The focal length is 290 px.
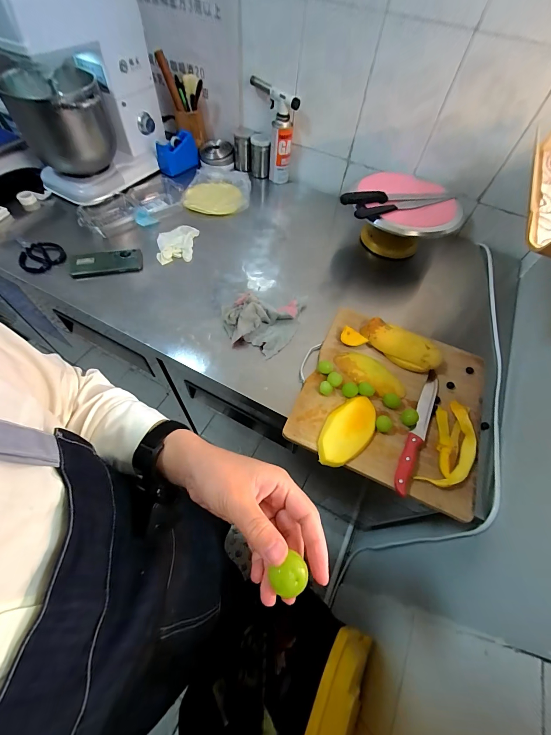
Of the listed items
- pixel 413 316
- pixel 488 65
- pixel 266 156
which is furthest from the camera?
pixel 413 316

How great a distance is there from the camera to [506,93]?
0.660 meters

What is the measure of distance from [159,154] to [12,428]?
1060mm

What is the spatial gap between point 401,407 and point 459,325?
69.7 cm

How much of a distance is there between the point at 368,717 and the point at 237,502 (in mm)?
688

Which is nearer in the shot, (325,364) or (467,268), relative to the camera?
(325,364)

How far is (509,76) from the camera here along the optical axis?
2.082ft

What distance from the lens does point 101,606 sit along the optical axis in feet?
0.662

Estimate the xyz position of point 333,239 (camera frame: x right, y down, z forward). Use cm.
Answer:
(18.3, -40.3, 93.1)

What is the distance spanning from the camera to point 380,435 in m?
0.545

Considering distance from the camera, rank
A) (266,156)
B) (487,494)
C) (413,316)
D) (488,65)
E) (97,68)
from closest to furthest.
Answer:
(487,494)
(488,65)
(97,68)
(266,156)
(413,316)

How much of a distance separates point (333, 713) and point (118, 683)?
40.2 centimetres

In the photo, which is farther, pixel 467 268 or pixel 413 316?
pixel 413 316

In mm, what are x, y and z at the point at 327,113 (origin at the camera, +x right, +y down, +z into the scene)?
(152, -733, 852)

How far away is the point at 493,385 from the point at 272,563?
63.6 cm

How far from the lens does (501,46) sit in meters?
0.602

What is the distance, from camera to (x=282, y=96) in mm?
815

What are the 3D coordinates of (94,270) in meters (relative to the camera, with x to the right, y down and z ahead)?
(-0.451, -0.241, 0.733)

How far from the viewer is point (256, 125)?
93.6 cm

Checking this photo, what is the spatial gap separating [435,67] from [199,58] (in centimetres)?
68.2

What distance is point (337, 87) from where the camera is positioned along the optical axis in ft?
2.616

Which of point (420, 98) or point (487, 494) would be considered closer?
point (487, 494)

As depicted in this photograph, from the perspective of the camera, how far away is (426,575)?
61.4 cm
